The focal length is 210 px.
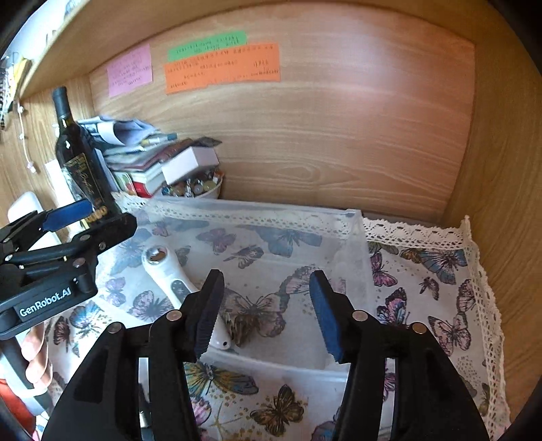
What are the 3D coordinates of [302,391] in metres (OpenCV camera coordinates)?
(0.031, 0.139, 0.132)

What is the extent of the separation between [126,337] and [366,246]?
174 mm

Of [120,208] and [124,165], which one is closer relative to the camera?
[124,165]

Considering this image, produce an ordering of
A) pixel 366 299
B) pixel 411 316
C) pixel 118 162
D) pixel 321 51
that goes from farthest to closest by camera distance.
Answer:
pixel 118 162 > pixel 321 51 > pixel 411 316 > pixel 366 299

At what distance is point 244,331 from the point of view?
0.590ft

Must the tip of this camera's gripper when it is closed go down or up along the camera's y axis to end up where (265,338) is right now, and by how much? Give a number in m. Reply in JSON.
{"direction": "down", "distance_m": 0.069}

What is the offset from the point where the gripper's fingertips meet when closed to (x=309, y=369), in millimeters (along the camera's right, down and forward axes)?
(36, 89, 18)

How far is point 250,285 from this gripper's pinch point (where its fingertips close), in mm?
101

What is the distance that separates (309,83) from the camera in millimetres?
241

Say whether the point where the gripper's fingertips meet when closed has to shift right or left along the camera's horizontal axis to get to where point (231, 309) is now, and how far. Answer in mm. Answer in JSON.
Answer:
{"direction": "left", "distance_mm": 37}

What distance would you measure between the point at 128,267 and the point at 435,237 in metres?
0.442

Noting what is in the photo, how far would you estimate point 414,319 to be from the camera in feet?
0.542

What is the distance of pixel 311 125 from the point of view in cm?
28.1

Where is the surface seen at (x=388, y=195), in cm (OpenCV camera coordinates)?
(20.7, -5.0, 30.8)

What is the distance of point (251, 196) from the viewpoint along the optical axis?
0.382 metres

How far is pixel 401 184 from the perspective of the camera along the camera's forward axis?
11.38 inches

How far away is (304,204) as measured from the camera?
364mm

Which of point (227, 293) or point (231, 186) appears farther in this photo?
point (231, 186)

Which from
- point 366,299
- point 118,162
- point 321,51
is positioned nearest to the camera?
point 366,299

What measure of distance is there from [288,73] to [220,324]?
31.9 cm

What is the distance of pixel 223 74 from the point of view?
25.8 centimetres

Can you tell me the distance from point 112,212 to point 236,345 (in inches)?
11.99

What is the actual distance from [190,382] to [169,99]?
0.416 metres

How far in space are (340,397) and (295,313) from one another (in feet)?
0.320

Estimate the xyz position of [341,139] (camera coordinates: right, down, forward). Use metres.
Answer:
(0.113, -0.128, 0.280)

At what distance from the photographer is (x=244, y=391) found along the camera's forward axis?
0.134 meters

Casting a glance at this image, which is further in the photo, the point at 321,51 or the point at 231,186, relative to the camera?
the point at 231,186
